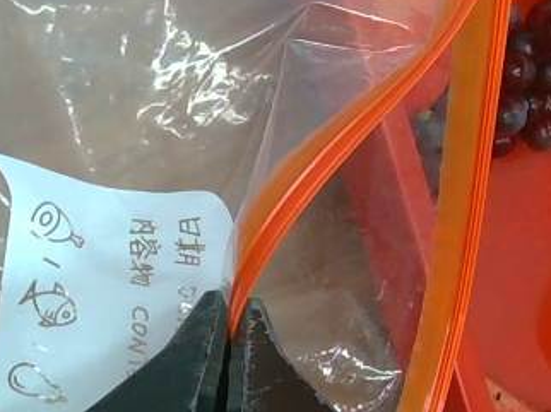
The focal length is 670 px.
1. Range to pixel 527,354?
approximately 380 mm
2. Pixel 430,188: less than 600 mm from camera? Write 1 for yes and 0 for no.
1
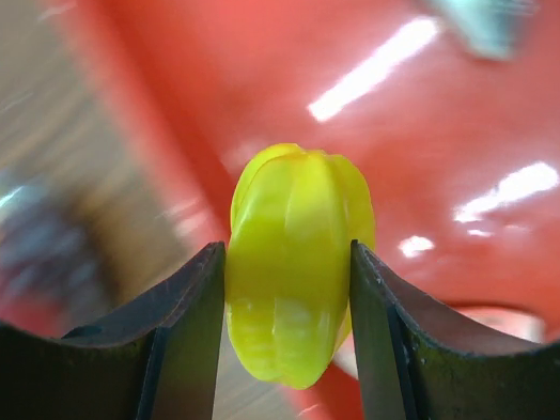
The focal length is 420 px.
3. Range to pixel 40,160?
approximately 400 mm
4. Pixel 193,358: less than 70 mm from camera? Write 1 for yes and 0 for no.
0
